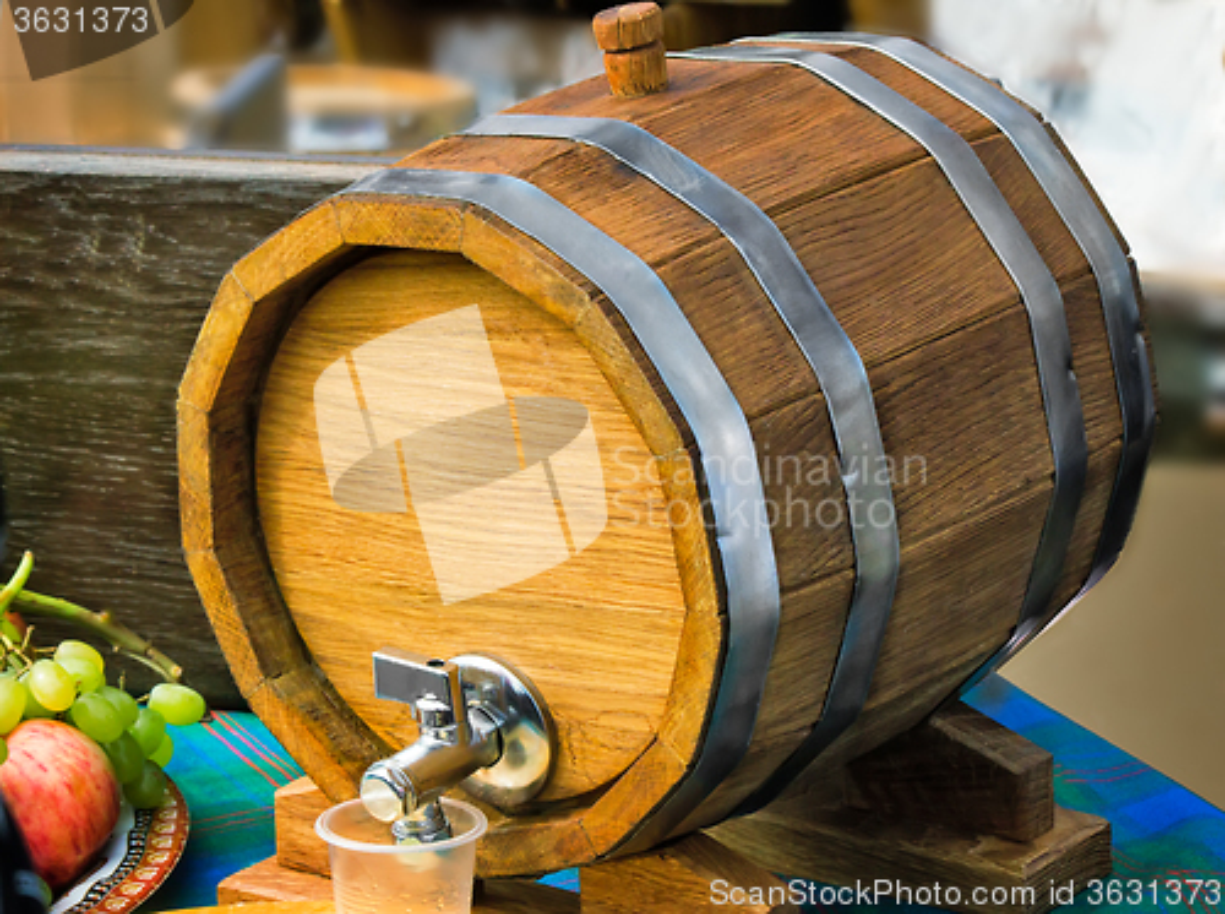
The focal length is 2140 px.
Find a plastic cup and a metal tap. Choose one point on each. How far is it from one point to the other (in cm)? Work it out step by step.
Plastic cup: at (400, 866), depth ≈ 85.1 cm
Metal tap: at (456, 741), depth ≈ 91.0 cm
Gap across the image ≈ 4.6 cm
Depth gap = 91.0 − 85.1 = 5.9 cm
Straight-line distance = √(gap across the image² + depth gap²) = √(4.6² + 5.9²) = 7.5 cm
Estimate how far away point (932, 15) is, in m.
1.274
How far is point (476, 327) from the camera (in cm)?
91.0
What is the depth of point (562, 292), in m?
0.839
